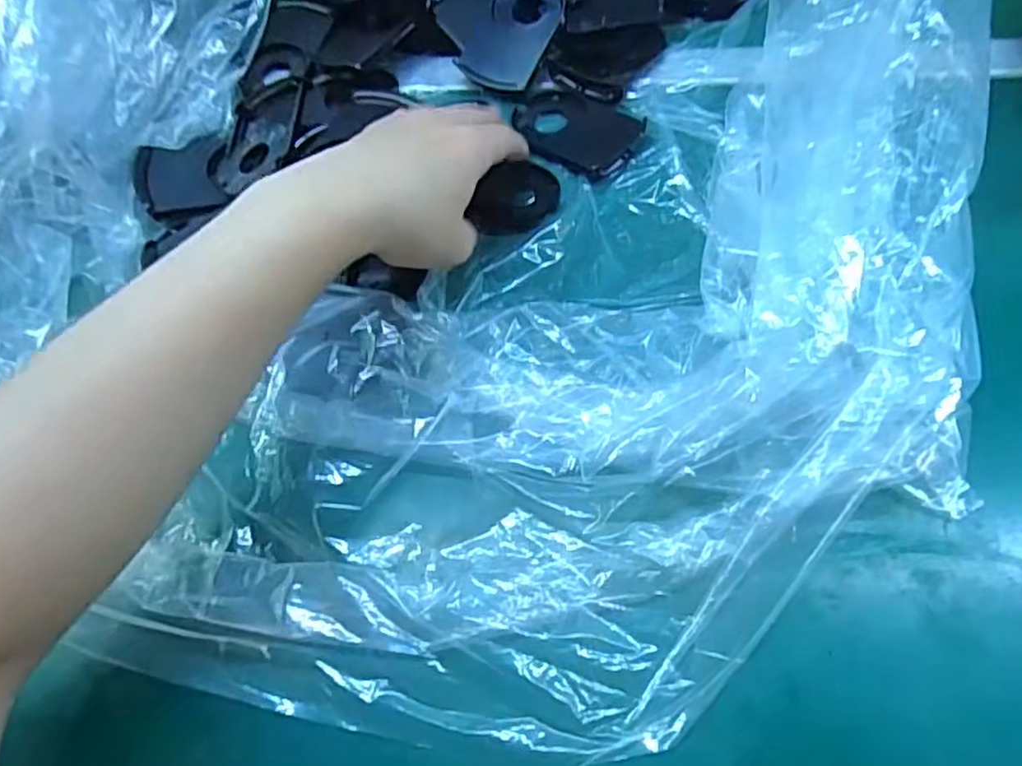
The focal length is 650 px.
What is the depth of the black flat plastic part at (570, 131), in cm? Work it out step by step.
Edge pixels: (517, 106), (629, 158)
Real size: about 8.2 cm
Size in the image = sqrt((629 - 517)^2 + (158 - 106)^2) = 123 px
Distance from the camera = focal length * real size / size in the image = 650 * 8.2 / 123 = 43.3 cm
